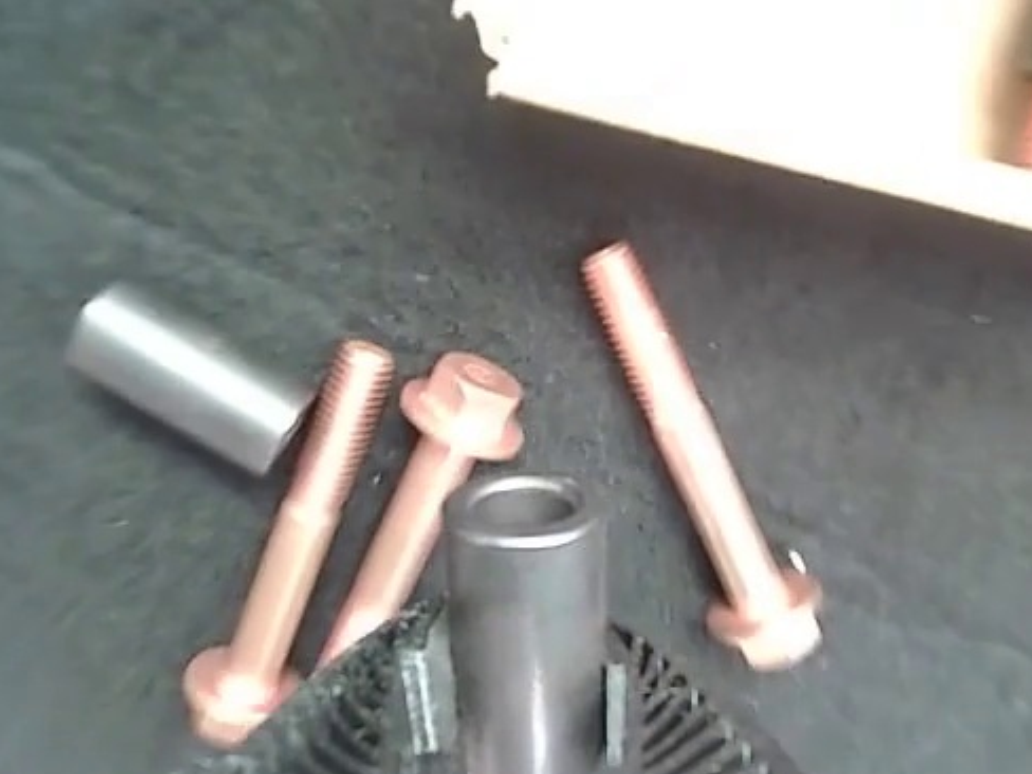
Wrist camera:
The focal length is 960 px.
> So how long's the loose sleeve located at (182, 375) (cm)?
I'd guess 3.8 centimeters.
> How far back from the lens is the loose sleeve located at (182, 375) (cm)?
About 15.3 centimeters from the camera.
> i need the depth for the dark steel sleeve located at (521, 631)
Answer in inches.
Around 4.6 inches.
